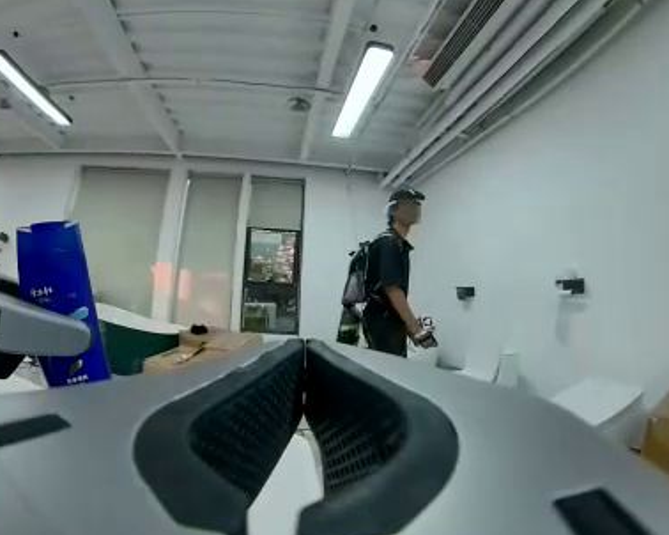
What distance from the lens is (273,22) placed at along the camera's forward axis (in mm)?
1327

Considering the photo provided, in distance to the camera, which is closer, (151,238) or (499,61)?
(499,61)

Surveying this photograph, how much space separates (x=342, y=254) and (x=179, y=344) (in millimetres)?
2172

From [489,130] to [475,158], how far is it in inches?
14.10

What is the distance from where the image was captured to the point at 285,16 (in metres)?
1.29

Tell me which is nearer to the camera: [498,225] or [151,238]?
[498,225]

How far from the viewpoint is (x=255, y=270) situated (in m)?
3.42

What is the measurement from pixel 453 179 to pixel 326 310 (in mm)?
2167

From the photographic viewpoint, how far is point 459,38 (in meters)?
1.28

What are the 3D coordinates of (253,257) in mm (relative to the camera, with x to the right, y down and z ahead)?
(-1048, -108, 3410)

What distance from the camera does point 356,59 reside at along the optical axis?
169.3cm

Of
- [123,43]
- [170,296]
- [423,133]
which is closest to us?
[123,43]

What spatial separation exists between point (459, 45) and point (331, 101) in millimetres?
1289

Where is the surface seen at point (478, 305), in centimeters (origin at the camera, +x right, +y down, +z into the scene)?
(135.3, 39.2, 243.2)

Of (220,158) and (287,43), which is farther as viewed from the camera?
(220,158)

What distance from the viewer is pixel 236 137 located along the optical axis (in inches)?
113.07

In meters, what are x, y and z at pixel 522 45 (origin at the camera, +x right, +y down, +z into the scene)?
(1.215, -1.281, 1.114)

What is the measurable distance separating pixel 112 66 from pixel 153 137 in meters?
1.33

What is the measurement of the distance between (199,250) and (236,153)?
4.401 ft

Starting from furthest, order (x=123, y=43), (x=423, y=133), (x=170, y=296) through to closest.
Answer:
(x=170, y=296), (x=423, y=133), (x=123, y=43)

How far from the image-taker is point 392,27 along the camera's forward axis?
139.5 centimetres

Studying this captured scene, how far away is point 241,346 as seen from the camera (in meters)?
1.83

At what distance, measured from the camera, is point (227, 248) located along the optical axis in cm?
325.9
